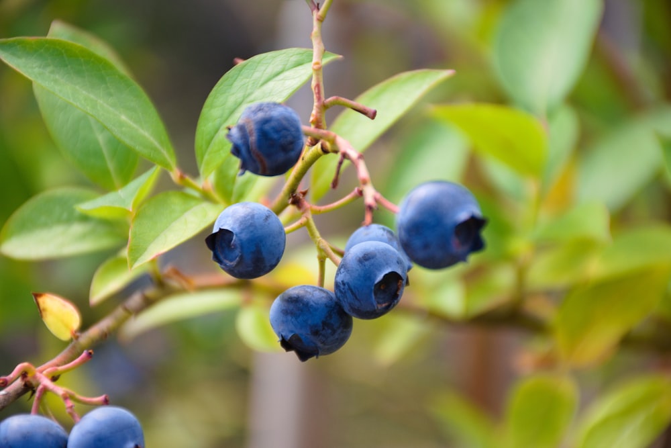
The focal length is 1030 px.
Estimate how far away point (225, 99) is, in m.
0.18
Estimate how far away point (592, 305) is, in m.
0.26
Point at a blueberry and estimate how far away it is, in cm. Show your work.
Position in the image: (439, 224)
Opposite edges: (396, 228), (486, 221)
Apparent size = √((486 - 396)² + (228 - 221)²) = 90 px
Actual size ≈ 1.5 cm
Depth = focal length × actual size / apparent size = 1030 × 1.5 / 90 = 17.2 cm
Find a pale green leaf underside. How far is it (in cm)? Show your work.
Position in the image: (246, 93)
Opposite edges: (195, 149), (306, 48)
Apparent size = √((306 - 195)² + (149 - 48)²) = 150 px
Actual size ≈ 2.6 cm
Depth = focal length × actual size / apparent size = 1030 × 2.6 / 150 = 17.9 cm
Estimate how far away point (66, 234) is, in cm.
21.1
